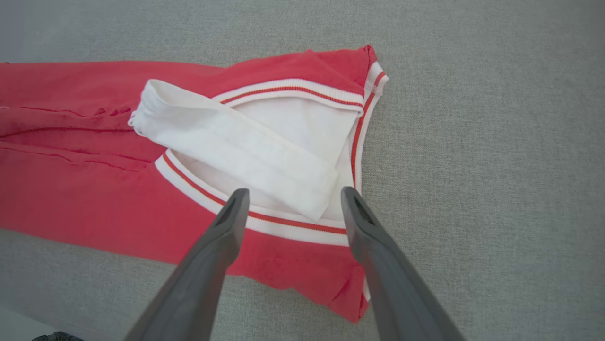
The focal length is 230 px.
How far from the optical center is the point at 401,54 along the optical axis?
0.196 metres

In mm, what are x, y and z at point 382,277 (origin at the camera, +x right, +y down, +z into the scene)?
(24, 27, 69)

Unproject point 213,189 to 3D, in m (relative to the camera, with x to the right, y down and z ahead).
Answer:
(-0.062, 0.001, 0.157)

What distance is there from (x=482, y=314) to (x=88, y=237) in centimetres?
28.0

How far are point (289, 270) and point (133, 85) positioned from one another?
0.197 m

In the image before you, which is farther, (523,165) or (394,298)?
(523,165)

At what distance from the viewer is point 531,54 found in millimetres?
191

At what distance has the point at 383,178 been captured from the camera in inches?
6.42

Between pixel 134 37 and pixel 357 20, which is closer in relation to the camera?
pixel 357 20

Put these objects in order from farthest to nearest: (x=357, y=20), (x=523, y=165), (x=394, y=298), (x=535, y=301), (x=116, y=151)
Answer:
(x=357, y=20) → (x=116, y=151) → (x=523, y=165) → (x=535, y=301) → (x=394, y=298)

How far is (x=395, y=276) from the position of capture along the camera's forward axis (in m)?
0.067

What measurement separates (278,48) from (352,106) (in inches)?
4.19

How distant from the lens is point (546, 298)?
133mm

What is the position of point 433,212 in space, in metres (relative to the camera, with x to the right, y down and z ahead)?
(0.088, 0.017, 0.154)

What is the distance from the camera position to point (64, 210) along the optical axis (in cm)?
17.3

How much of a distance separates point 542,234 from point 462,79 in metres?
0.129

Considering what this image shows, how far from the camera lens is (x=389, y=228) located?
0.506 ft

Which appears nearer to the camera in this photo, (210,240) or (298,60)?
(210,240)

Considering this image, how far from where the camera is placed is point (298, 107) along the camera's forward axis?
0.160 metres

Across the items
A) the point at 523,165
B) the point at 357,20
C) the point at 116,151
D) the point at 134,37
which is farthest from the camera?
the point at 134,37

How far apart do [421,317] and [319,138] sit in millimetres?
122

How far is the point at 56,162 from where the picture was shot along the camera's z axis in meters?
0.182

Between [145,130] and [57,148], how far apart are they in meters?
0.112
